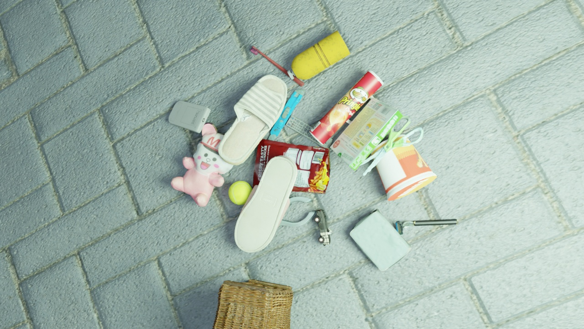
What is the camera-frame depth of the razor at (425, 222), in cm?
101.8
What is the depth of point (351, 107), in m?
1.032
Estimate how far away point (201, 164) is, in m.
1.111
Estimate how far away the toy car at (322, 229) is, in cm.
107.2
